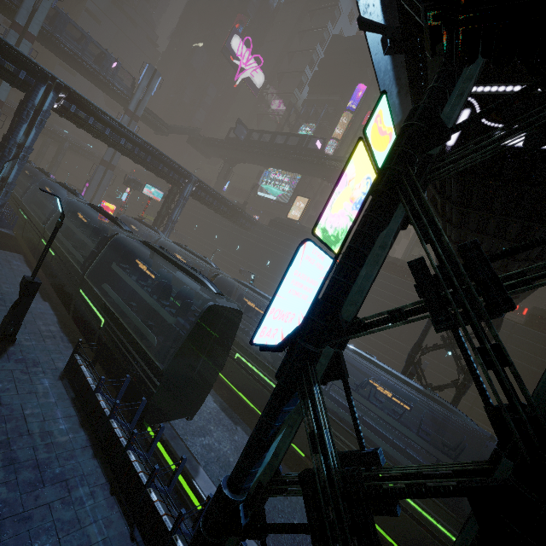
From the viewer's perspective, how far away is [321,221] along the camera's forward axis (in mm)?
3051

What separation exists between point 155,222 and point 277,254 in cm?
1600

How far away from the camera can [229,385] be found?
16953mm

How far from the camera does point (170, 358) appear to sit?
8.85 metres

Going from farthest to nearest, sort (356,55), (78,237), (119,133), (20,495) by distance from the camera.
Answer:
1. (356,55)
2. (119,133)
3. (78,237)
4. (20,495)

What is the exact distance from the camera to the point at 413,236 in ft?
132

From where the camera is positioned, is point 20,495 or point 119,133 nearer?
point 20,495

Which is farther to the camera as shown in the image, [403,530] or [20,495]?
[403,530]

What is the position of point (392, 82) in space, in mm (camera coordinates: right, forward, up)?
(3687, 8398, 5866)

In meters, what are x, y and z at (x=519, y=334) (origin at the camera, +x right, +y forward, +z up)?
(20.58, 22.75, -5.15)

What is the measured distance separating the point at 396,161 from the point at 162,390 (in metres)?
9.29

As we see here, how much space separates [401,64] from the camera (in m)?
8.36

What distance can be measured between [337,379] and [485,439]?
2699 cm

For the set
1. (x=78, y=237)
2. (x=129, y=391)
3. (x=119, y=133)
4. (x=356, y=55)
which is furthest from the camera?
(x=356, y=55)

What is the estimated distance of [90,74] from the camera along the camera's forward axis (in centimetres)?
4053

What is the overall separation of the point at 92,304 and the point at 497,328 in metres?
19.4

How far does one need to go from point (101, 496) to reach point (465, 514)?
12146 mm

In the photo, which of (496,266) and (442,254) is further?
(496,266)

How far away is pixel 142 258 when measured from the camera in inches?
596

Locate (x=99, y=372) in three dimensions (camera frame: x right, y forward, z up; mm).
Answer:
(-7909, 12438, -4528)

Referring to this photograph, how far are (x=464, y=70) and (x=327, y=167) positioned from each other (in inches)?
1480

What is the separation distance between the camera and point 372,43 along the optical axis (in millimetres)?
6977

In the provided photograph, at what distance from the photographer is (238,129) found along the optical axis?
47062mm
